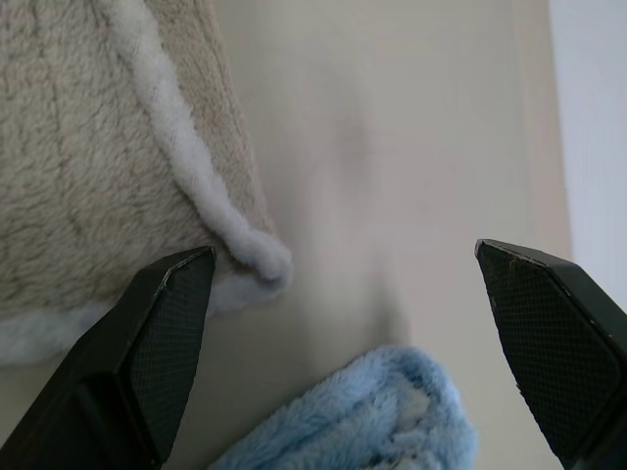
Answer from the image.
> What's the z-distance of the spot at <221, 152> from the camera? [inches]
3.9 inches
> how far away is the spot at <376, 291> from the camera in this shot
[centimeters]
14.1 centimeters
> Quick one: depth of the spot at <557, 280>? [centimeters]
7.0 centimeters
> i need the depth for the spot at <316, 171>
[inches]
5.0 inches
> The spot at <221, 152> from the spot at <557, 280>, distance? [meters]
0.079 meters
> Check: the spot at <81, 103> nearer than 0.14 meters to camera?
yes
